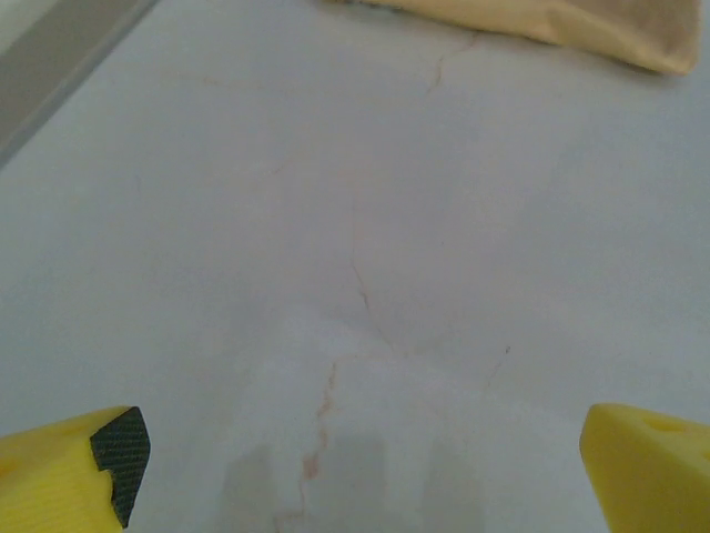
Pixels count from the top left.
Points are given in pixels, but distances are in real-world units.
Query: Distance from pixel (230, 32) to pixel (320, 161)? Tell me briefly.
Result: ~0.114 meters
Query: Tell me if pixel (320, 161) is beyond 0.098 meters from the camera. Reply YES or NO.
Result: YES
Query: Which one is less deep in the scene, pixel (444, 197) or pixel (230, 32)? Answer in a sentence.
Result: Pixel (444, 197) is in front.
